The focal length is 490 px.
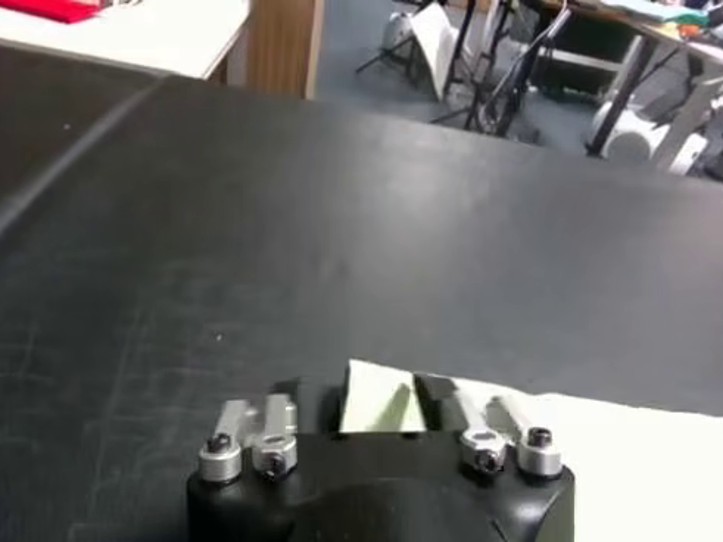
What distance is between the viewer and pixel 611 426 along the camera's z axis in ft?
0.816

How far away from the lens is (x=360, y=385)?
225 mm

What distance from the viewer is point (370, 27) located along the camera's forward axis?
13.847ft

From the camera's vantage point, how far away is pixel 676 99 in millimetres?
2760

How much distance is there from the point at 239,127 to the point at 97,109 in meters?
0.126

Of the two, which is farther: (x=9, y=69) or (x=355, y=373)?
(x=9, y=69)

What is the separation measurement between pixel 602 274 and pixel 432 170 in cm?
17.6

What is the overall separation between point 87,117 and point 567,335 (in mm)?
426

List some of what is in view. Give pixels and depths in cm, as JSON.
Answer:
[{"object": "shirt", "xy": [641, 441], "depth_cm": 24.5}]

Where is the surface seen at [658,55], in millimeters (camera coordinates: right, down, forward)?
(1794, -1300, 2960)

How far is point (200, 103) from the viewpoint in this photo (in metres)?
0.477

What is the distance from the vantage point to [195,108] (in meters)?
0.466

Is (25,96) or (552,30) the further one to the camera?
(552,30)

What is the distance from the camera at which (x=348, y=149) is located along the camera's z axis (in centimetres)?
46.2

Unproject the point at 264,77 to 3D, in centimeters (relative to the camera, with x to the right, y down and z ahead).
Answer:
(-21.3, -42.3, 105.1)

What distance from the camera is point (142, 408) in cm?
21.7

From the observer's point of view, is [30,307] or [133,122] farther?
[133,122]

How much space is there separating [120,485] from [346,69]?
3342 millimetres
